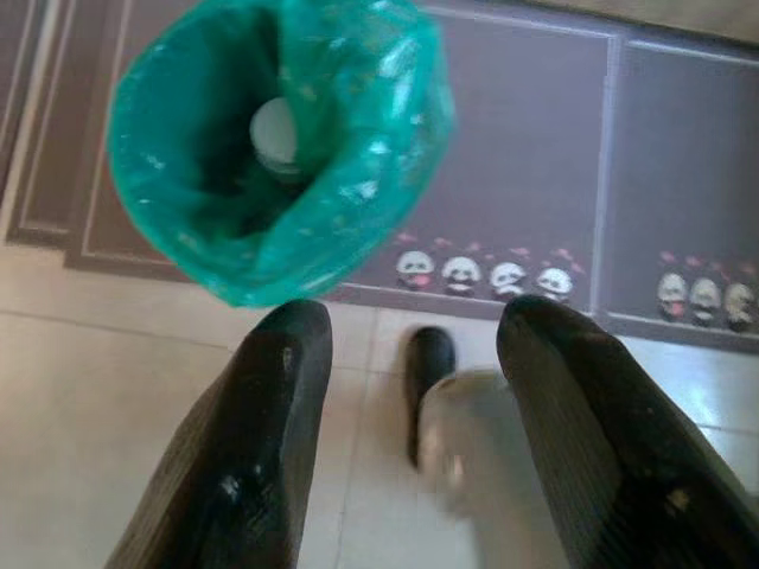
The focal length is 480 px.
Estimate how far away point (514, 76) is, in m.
0.67
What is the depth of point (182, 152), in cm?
45.7
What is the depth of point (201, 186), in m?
0.49
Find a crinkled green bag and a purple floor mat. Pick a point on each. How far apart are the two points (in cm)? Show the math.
Crinkled green bag: at (279, 142), depth ≈ 52.1 cm
Purple floor mat: at (522, 178), depth ≈ 66.0 cm
Difference in the image plane ≈ 30.5 cm
Depth difference = 66.0 - 52.1 = 13.9 cm
Total distance = √(difference in the image plane² + depth difference²) = √(30.5² + 13.9²) = 33.5 cm
